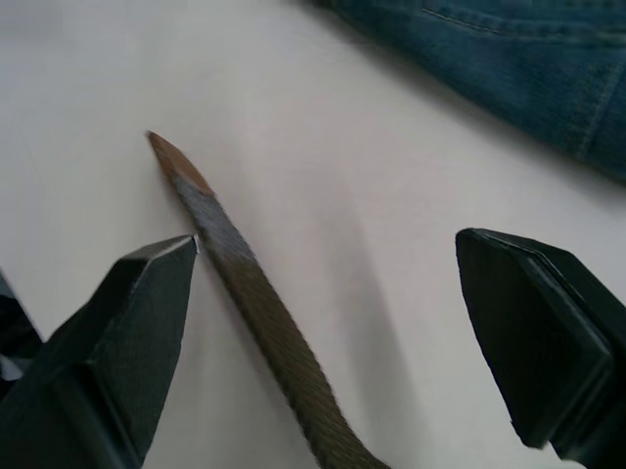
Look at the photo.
<question>how far the spot at (526, 90) from the spot at (164, 250)
Report lengths in m. Roughly is fine.</question>
<answer>About 0.20 m</answer>
<question>Is the spot at (581, 116) more than 0.1 m from where the picture was taken? (Y/N)</question>
<answer>Y</answer>
<question>Taking depth into account, what's the distance between the spot at (335, 270) and the spot at (581, 116) in m? Roughly is fine.</question>
<answer>About 0.15 m</answer>
<question>Between the spot at (164, 250) and the spot at (334, 296), how much farther out is the latter in m? Roughly is fine.</question>
<answer>About 0.07 m</answer>
<question>Is the spot at (544, 325) nearer to the point the photo was taken from than the spot at (335, 270)? (Y/N)</question>
<answer>Y</answer>
<question>Which is the far one, the spot at (526, 90) or the spot at (188, 277)?</question>
<answer>The spot at (526, 90)</answer>
